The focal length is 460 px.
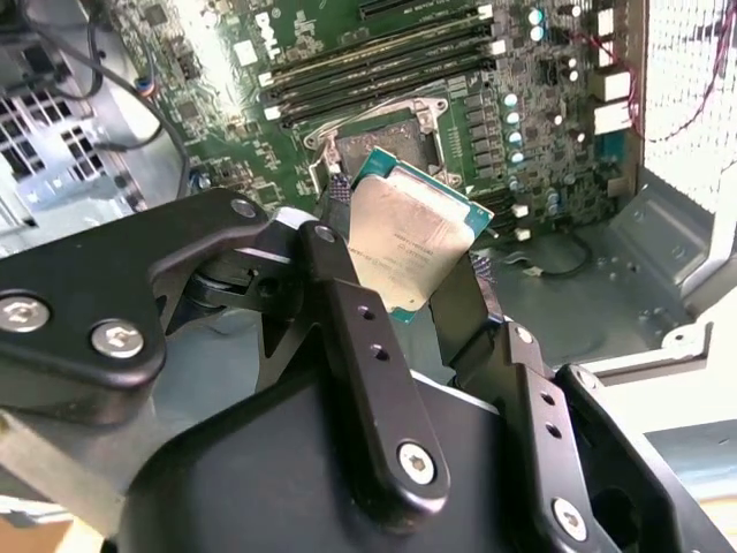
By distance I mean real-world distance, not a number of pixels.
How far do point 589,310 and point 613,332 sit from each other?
0.027m

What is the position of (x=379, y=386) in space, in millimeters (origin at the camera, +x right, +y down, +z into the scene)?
(2, 17, 71)

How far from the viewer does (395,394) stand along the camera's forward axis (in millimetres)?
71

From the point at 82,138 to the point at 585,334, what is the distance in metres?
0.363

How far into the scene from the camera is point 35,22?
271 millimetres

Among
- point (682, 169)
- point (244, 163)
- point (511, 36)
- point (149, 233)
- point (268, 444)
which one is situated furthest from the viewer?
point (244, 163)

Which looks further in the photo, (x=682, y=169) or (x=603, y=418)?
(x=682, y=169)

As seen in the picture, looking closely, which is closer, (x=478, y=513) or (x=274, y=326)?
(x=478, y=513)

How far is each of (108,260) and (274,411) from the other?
36mm

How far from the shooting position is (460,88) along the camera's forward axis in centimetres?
30.3

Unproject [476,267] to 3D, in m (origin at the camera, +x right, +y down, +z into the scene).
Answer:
(0.034, -0.002, 0.144)

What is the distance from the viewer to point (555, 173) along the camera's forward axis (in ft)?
1.094

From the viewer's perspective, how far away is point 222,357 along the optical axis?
34.5 centimetres

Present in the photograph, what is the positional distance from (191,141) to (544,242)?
274mm

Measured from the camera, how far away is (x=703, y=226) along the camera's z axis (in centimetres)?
23.8

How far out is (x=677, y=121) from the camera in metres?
0.242

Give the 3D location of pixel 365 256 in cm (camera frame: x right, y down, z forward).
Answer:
(0.0, -0.6, 15.1)

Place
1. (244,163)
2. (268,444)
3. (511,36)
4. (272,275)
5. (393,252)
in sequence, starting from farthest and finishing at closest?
(244,163), (511,36), (393,252), (272,275), (268,444)

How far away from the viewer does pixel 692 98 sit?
0.225 m

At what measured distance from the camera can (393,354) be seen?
0.262ft

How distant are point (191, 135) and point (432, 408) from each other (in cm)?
30.3

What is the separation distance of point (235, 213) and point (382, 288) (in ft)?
0.228

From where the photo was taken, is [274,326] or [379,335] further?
[274,326]
